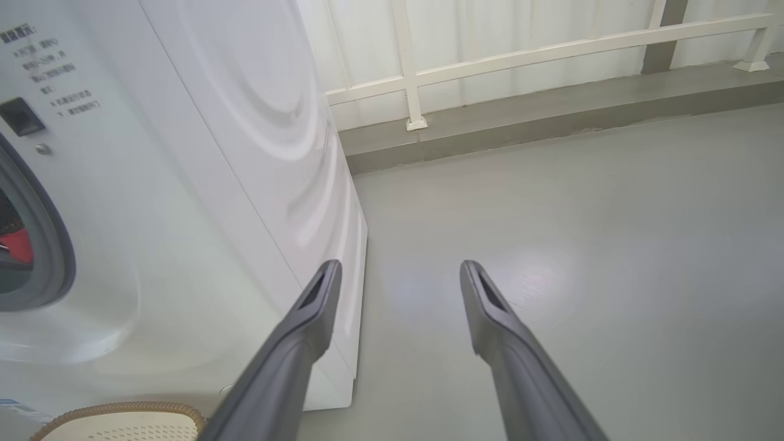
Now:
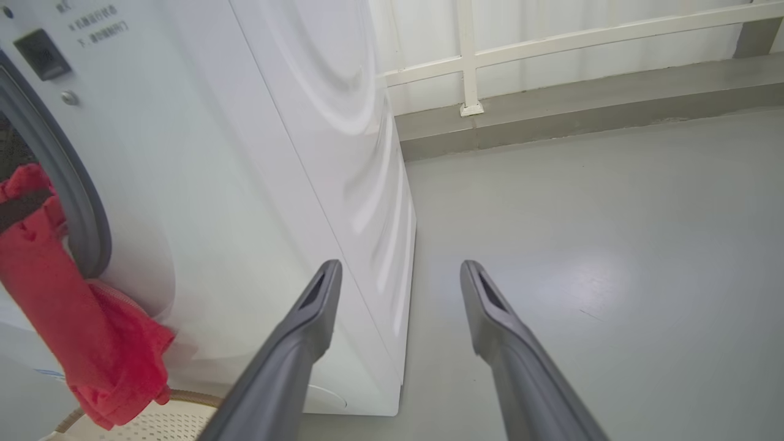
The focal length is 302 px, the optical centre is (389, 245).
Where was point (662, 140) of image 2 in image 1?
[580, 149]
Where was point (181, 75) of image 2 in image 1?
[144, 138]
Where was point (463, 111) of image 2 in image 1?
[409, 126]
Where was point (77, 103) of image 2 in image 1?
[49, 153]
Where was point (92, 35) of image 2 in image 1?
[70, 110]
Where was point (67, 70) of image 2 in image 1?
[42, 128]
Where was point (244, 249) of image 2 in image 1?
[200, 268]
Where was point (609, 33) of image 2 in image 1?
[533, 56]
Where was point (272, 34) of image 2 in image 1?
[217, 90]
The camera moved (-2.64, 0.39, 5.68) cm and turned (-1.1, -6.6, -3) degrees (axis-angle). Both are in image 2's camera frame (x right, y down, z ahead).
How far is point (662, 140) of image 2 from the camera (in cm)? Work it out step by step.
In image 1: (580, 149)
Lens distortion: too large to triangulate
Estimated depth ≈ 76.7 cm
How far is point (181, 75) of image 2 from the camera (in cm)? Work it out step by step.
In image 1: (144, 138)
Lens distortion: small
Corrected for the turn = (144, 138) rotated by (1.1, 6.6, 3) degrees = (201, 129)
Disparity in y = 129 − 75 = 54 px
Pixels from centre = 129 − 245 = -116 px
Depth = (focal length × move down − pixels from centre × move ahead) ÷ disparity = (302 × 0.39 − (-116) × 5.68) ÷ 54 = (117.78 − (-658.88)) ÷ 54 = 776.66 ÷ 54 = 14.4 cm
